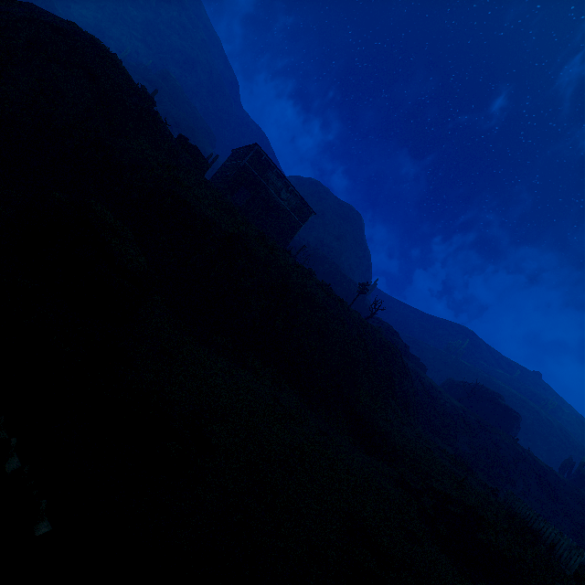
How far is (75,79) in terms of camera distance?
13273mm

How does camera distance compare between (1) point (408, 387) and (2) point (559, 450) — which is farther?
(2) point (559, 450)

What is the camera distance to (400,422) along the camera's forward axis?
1820cm

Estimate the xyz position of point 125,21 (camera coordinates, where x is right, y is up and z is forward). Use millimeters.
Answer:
(-42916, 69724, 75250)

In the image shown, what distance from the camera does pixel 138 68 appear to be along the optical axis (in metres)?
62.0

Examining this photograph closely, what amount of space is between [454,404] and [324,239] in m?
40.7

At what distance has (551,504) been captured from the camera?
87.3ft

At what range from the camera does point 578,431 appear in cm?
6869

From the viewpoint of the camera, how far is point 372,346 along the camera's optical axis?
23.0 m

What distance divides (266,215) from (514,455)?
35.7 metres

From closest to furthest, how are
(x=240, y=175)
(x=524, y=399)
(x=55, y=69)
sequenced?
(x=55, y=69) < (x=240, y=175) < (x=524, y=399)

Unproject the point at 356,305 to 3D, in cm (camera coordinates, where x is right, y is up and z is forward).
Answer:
(1108, -231, 5103)

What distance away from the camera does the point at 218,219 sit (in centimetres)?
1611

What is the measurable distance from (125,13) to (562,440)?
138m

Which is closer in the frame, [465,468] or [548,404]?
[465,468]

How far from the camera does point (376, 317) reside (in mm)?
46031

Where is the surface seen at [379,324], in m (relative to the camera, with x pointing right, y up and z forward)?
(13.17, -4.76, 44.12)

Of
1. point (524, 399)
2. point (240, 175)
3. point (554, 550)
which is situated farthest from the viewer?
point (524, 399)

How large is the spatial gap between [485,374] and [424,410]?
145 ft

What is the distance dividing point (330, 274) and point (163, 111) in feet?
138

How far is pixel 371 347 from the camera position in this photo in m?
22.8

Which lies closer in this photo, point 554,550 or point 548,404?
point 554,550

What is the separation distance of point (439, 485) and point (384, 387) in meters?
10.1
